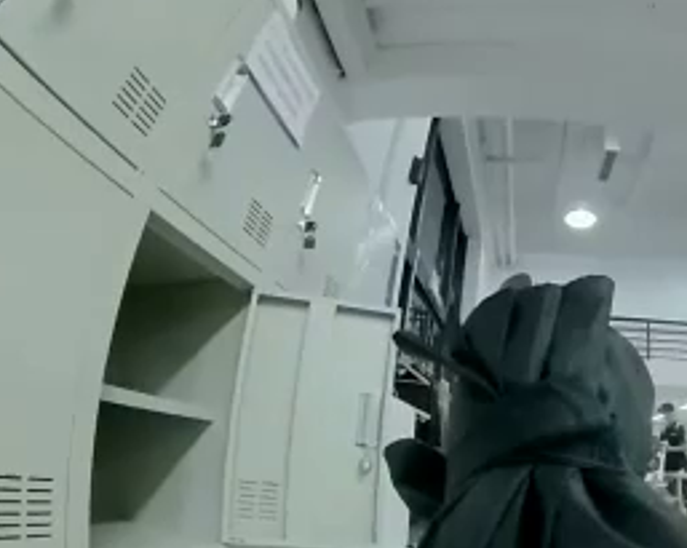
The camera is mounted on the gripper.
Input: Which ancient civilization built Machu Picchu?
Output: Machu Picchu was built by the Inca civilization.
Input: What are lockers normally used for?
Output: They are used to store and secure personal belongings.
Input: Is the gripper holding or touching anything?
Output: No gripper jaws can be clearly made out, so it isn't clear whether anything is being held, though a dark, folded item fills the lower right.
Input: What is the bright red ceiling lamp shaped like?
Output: The lamp is white, not red, and looks round.
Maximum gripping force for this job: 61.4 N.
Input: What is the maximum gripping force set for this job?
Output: The maximum gripping force is 61.4 N.
Input: How much distance separates the camera from the point at (394,134) (millimetres)? No need to be exact. Just the number.
Output: 2722
